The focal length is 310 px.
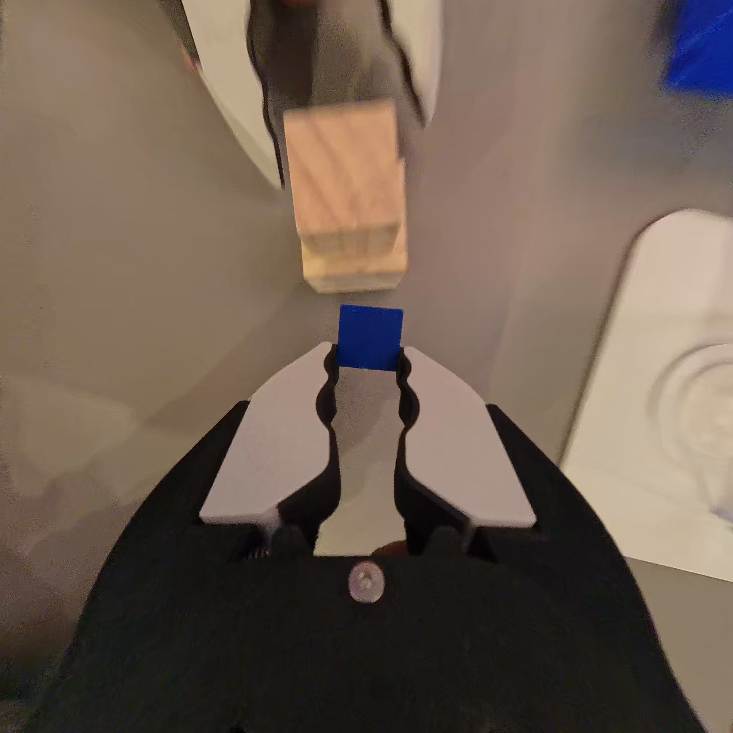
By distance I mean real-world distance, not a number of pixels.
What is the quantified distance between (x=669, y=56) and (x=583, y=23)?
5.6cm

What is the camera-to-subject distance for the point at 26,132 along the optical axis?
189mm

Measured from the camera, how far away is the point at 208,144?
191 millimetres

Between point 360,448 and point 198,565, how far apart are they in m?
0.160

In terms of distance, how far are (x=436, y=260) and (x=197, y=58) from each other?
0.490 feet

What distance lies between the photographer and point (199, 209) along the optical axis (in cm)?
19.5

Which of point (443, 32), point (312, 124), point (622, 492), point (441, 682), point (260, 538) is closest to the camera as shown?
point (441, 682)

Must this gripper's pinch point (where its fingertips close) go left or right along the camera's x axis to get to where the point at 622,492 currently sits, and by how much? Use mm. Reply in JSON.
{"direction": "right", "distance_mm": 176}

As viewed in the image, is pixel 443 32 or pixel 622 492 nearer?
pixel 443 32

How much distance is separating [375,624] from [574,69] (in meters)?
0.289

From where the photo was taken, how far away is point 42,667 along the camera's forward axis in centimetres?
22.4

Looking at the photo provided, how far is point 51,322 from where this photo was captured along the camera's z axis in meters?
0.201

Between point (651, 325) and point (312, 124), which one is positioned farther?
point (651, 325)

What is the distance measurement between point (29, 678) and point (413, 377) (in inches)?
14.33

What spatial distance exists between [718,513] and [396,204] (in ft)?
0.948

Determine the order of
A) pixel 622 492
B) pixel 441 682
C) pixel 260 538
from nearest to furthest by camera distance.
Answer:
pixel 441 682, pixel 260 538, pixel 622 492

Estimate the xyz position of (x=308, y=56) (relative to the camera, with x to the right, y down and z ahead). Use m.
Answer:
(-0.035, -0.187, 0.186)

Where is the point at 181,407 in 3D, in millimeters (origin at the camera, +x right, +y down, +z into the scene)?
(-125, 28, 208)

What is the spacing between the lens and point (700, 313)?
200mm

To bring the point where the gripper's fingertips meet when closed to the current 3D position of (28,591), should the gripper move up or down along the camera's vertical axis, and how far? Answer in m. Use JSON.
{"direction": "down", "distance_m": 0.167}

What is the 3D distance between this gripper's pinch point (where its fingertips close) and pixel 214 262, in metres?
0.127

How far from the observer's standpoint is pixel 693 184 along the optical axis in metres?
0.195

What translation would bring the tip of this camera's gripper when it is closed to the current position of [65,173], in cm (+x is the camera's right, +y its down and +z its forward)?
(-18.8, -11.3, 4.7)

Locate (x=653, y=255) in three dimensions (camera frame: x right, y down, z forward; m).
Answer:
(0.183, -0.071, 0.196)

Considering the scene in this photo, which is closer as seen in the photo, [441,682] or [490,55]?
[441,682]

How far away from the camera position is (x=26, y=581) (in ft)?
0.715

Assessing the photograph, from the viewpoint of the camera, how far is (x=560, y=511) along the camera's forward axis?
0.065 metres
